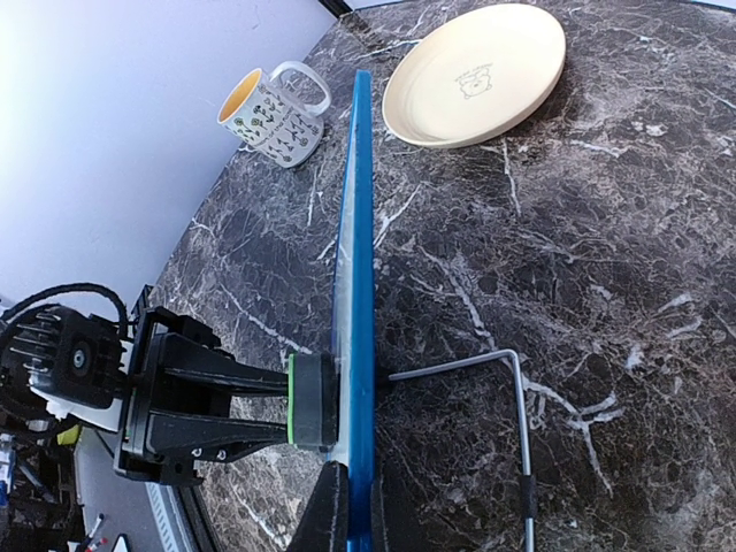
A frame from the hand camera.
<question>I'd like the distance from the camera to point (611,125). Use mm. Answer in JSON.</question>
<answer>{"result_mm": 241}</answer>
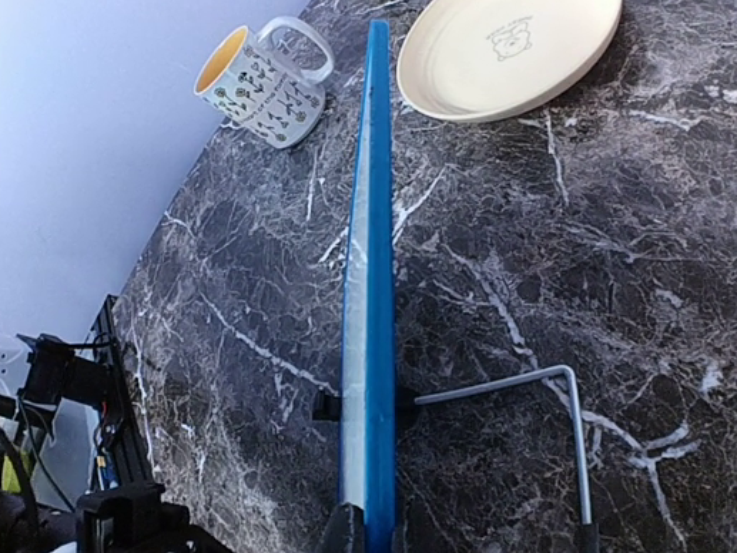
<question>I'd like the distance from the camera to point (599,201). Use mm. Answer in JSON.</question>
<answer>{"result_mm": 256}</answer>
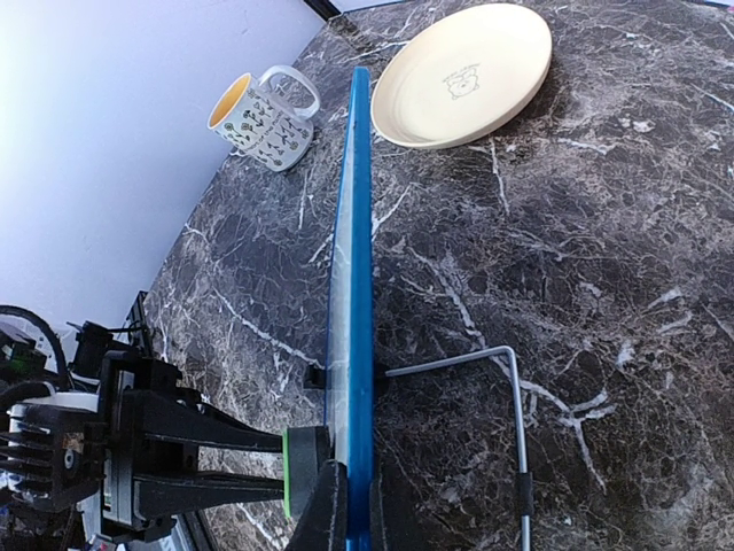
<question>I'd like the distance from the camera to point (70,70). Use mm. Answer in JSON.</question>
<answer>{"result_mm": 505}</answer>
